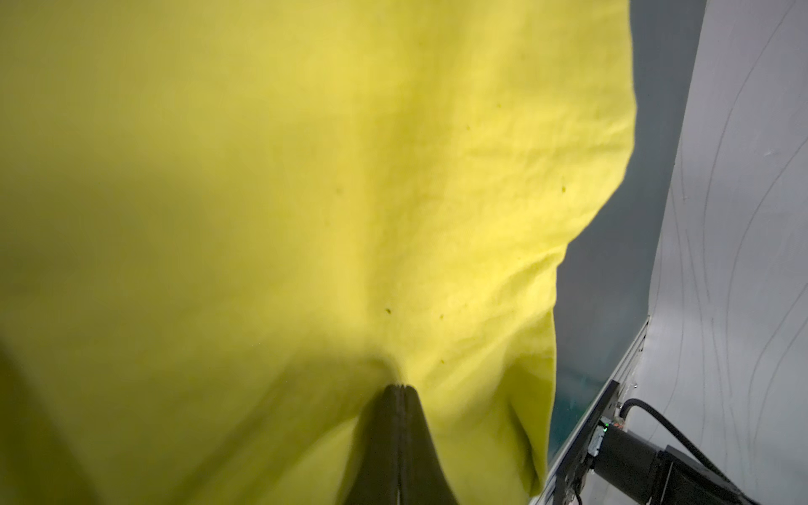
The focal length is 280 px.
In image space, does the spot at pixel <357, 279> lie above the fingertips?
yes
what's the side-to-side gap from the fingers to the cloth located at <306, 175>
2.0 cm left
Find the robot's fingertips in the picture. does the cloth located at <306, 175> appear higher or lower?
higher
